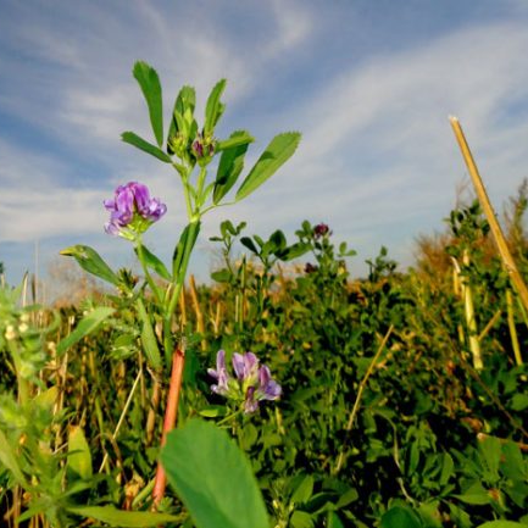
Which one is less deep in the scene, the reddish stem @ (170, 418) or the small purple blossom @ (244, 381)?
The reddish stem.
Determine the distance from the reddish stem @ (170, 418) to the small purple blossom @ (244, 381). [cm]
6.2 centimeters.
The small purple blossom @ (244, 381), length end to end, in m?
0.030 meters.
